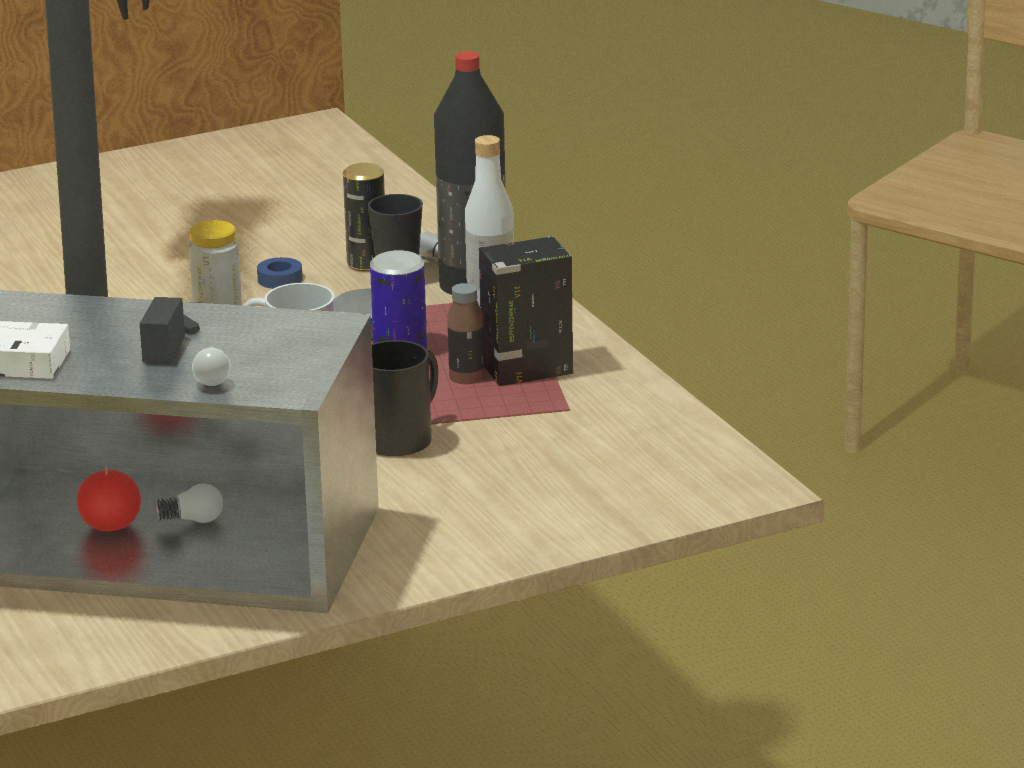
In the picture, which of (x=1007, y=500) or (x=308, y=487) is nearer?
(x=308, y=487)

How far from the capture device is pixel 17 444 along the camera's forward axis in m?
3.741

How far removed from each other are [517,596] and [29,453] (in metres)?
0.607

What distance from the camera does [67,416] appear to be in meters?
3.712

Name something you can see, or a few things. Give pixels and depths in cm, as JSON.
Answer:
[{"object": "bulb", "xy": [191, 505], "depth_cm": 360.5}, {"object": "cup", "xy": [396, 223], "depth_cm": 416.7}]

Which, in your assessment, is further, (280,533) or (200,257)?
(200,257)

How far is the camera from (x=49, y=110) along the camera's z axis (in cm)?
460.0

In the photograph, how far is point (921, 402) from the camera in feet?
19.107

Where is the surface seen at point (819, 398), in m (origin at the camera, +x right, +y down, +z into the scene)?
(0.546, 0.026, 5.846)

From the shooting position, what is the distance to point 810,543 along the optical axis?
17.618ft

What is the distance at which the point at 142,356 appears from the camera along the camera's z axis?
3483 millimetres

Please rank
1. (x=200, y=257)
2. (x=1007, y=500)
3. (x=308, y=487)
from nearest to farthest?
(x=308, y=487), (x=200, y=257), (x=1007, y=500)

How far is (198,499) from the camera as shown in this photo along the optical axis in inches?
141.89

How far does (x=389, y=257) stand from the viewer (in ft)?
13.137

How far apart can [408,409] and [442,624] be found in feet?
4.681

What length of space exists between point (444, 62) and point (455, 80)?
130.93 inches

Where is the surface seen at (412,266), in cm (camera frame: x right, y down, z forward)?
(-12.0, -14.2, 397.9)

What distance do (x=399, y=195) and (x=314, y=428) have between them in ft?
2.909
